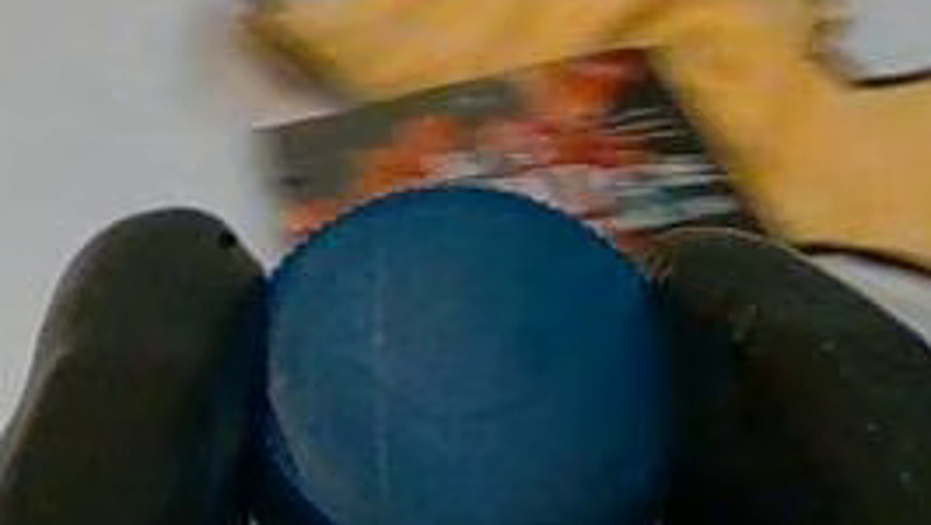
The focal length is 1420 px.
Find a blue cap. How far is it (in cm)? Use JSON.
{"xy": [463, 400], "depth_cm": 8.5}
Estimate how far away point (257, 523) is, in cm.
8.8
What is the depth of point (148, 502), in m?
0.069
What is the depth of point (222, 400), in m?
0.080
